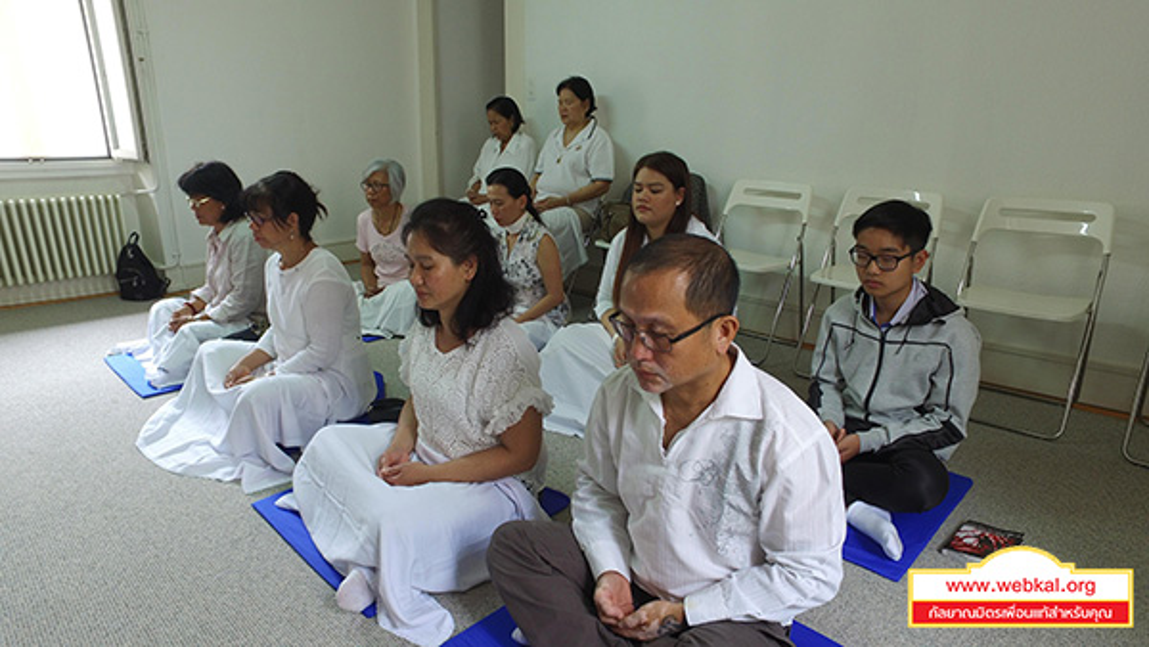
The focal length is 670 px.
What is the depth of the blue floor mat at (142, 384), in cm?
298.4
